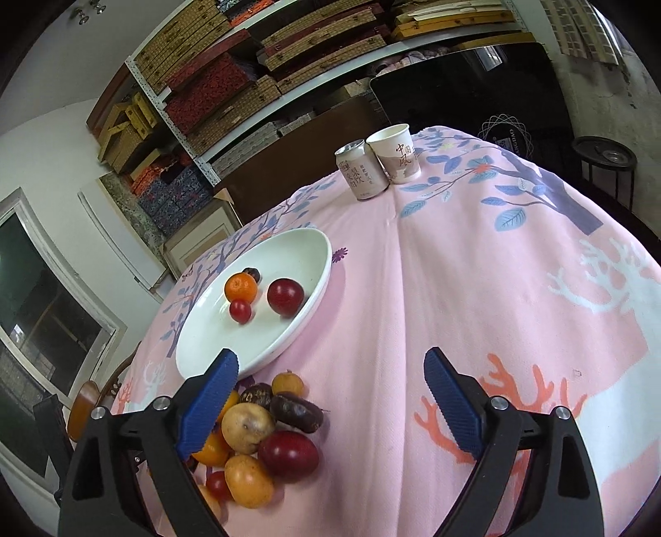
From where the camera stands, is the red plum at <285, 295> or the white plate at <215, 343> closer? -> The red plum.
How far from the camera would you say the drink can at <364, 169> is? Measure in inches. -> About 14.2 inches.
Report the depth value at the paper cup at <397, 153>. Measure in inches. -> About 13.0 inches.
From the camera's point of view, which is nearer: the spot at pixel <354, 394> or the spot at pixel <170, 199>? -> The spot at pixel <354, 394>.
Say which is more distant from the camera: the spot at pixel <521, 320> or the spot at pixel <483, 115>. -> The spot at pixel <483, 115>.
